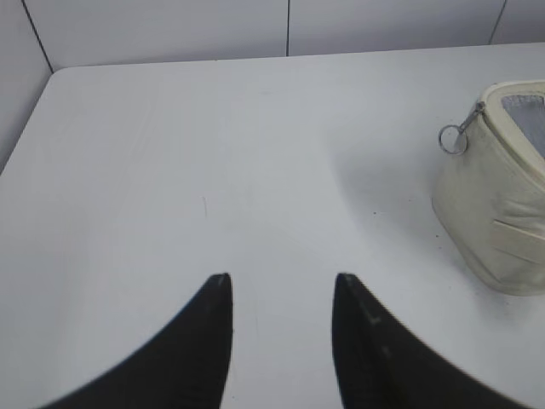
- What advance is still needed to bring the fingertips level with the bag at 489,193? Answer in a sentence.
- Looking down the gripper's axis, the fingertips are behind the bag at 489,193 by 23.5 cm.
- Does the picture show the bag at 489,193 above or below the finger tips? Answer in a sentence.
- The bag at 489,193 appears above the finger tips in the picture.
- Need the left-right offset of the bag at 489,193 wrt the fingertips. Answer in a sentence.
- The lateral move that lines the hand up with the bag at 489,193 is 17.9 cm right.
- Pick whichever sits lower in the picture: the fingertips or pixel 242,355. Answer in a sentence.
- Pixel 242,355 is lower in the picture.
